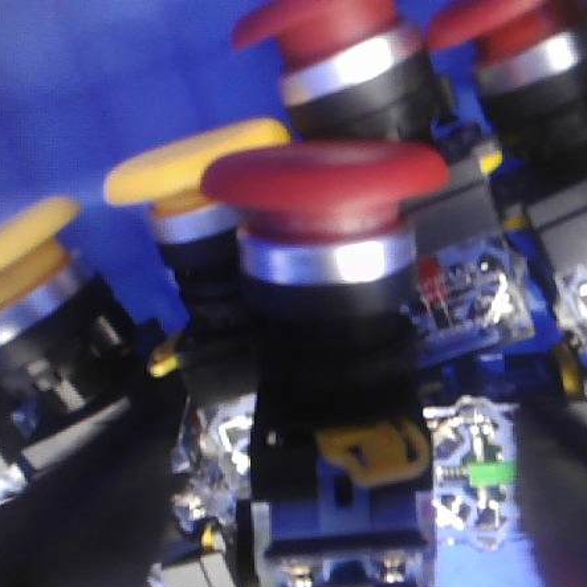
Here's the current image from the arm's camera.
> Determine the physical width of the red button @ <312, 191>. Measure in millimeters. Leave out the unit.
14
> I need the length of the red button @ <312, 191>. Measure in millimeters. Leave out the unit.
33
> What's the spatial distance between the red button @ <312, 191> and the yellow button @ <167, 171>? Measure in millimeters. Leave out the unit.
36
